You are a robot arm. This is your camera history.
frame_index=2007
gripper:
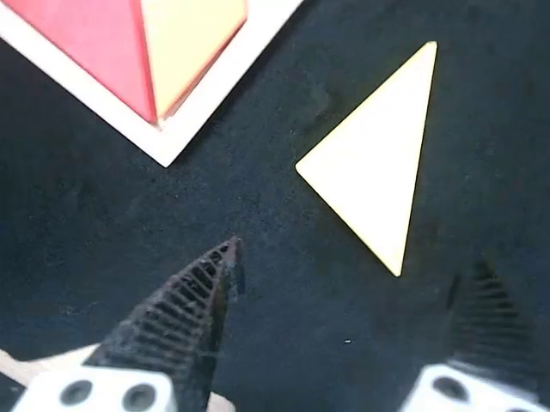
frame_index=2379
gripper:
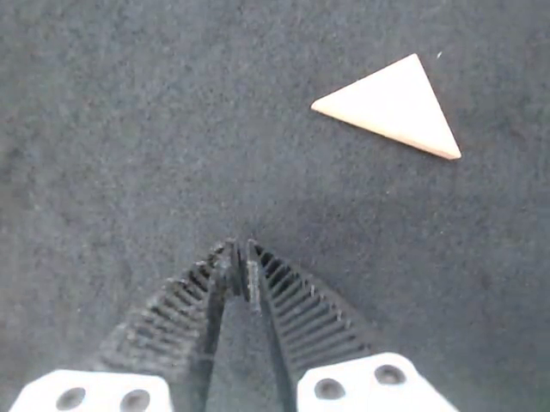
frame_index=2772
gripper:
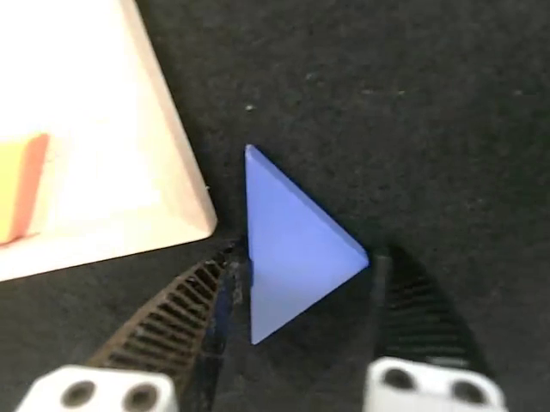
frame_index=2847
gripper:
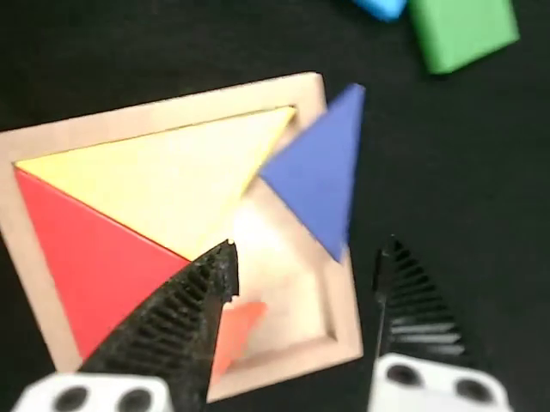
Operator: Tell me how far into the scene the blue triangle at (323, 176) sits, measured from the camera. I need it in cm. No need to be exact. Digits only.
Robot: 16
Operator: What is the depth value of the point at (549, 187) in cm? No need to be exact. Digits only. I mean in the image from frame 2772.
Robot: 11
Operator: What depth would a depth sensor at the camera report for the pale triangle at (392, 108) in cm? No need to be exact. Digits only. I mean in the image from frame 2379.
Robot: 12
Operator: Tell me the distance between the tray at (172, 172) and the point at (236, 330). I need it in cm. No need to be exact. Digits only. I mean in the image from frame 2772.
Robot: 7
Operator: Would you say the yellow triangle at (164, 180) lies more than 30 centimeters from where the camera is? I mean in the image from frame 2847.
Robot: nope
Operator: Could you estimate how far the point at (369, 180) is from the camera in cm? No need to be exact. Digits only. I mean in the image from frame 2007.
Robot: 17
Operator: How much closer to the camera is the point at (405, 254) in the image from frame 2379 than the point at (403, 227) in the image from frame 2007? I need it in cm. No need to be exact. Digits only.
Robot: 4
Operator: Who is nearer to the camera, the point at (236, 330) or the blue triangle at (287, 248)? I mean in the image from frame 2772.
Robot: blue triangle at (287, 248)
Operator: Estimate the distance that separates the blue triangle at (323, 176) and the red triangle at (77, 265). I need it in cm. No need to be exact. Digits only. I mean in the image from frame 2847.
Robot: 11
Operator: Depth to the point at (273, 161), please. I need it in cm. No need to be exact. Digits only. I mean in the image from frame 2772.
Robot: 12
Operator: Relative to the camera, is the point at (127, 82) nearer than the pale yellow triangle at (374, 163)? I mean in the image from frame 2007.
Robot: yep
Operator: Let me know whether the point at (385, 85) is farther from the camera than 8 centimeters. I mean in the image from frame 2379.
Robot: yep
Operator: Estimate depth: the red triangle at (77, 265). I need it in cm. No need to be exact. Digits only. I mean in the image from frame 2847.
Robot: 16
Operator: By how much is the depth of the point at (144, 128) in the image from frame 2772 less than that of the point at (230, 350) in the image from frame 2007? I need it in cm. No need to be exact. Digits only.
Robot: 8
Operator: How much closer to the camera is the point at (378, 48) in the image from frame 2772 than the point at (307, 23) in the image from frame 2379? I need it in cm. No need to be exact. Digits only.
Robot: 3
